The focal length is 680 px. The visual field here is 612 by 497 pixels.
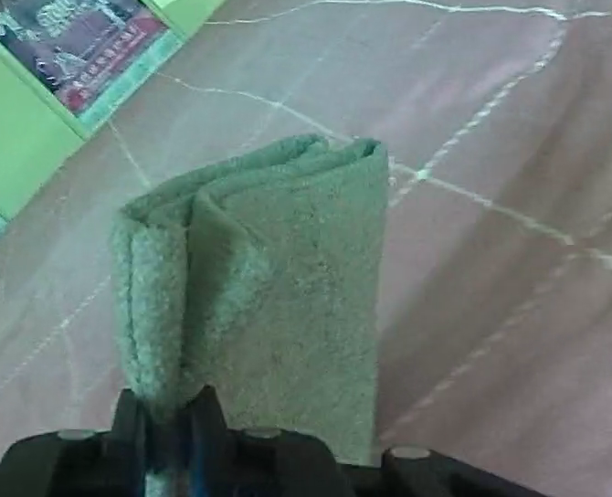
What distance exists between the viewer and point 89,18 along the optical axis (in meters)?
1.853

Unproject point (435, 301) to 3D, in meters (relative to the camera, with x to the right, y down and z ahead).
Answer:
(0.055, 0.022, 0.285)

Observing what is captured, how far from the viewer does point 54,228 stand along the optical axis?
95.7 centimetres

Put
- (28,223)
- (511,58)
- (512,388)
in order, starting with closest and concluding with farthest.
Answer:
(512,388)
(511,58)
(28,223)

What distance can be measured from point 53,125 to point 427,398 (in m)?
1.868

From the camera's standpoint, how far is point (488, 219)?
0.299 meters

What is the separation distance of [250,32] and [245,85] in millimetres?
210

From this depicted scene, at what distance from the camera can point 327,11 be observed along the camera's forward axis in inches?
28.63

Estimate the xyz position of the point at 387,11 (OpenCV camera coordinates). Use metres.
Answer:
(0.078, -0.208, 0.584)

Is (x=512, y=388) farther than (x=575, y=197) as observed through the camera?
No

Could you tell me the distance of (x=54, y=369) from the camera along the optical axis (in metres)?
0.557

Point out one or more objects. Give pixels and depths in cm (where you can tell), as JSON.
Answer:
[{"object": "grey pants", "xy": [266, 282]}, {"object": "pink bedspread", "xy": [595, 173], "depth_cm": 27.8}]

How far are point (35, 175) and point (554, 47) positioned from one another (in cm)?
181.6

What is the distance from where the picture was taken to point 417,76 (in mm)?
453

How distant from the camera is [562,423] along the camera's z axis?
8.04 inches

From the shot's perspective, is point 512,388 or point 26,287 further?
point 26,287

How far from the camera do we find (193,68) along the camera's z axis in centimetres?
107.6

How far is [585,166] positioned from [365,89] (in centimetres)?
24.6
